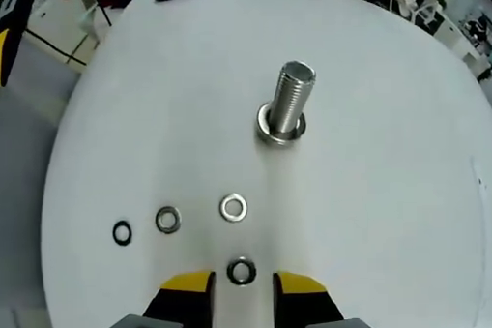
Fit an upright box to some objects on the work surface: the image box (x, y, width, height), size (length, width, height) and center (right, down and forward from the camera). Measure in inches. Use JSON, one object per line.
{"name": "silver metal bolt", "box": [257, 61, 59, 85], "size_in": [1.3, 1.1, 2.6], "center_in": [0.9, -1.3, 5.0]}

